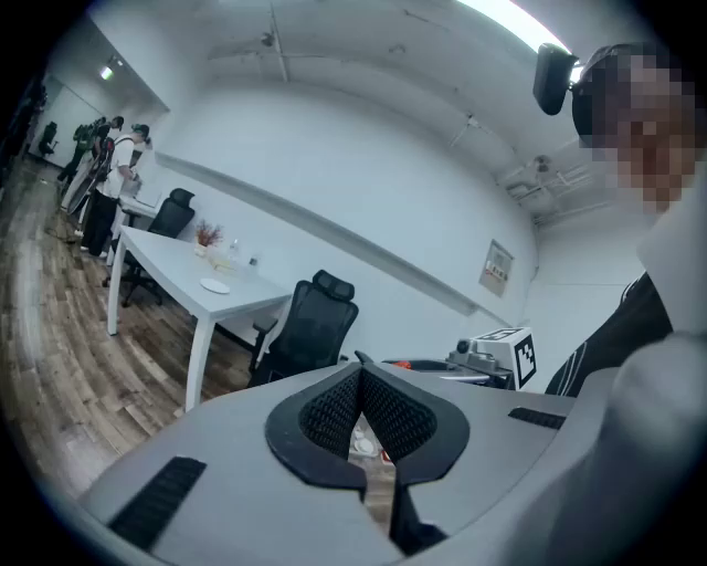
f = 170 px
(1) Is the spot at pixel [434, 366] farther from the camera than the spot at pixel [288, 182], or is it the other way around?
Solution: the spot at pixel [288, 182]
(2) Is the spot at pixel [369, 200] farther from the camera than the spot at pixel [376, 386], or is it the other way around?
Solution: the spot at pixel [369, 200]
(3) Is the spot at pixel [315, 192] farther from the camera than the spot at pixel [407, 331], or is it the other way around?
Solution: the spot at pixel [407, 331]
